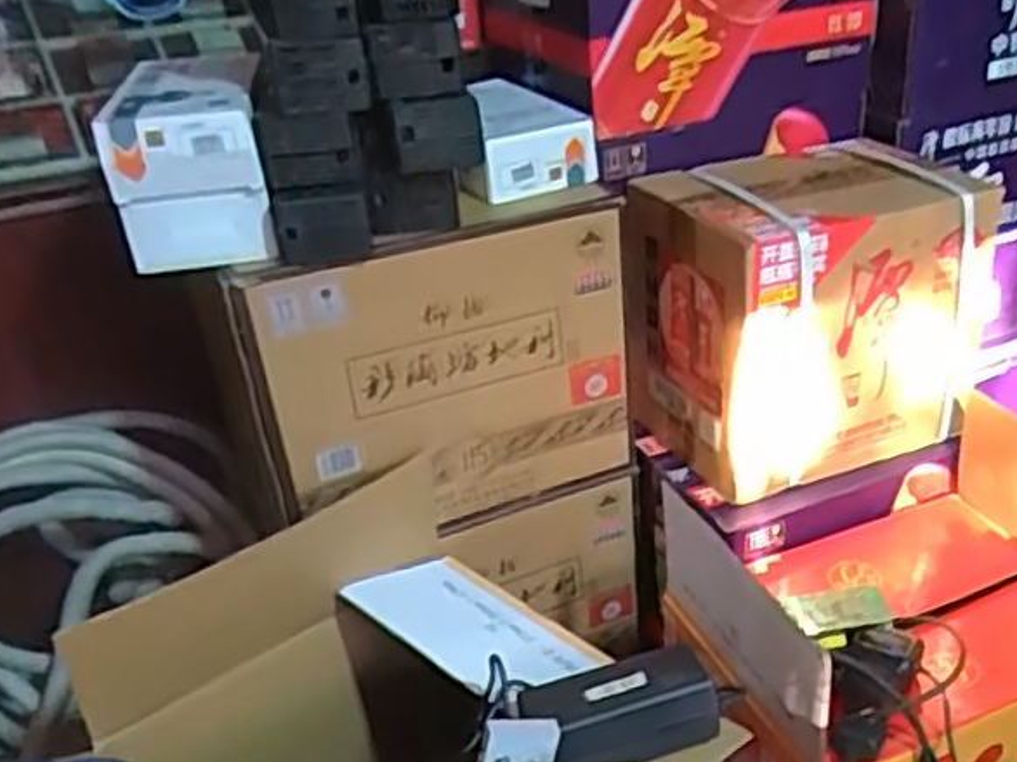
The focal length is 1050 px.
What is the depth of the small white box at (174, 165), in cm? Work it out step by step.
Endpoints: (167, 61), (191, 272)
Actual size ≈ 18.6 cm
Apparent size = √((191 - 167)² + (272 - 61)²) = 212 px
Depth = focal length × actual size / apparent size = 1050 × 18.6 / 212 = 92.1 cm
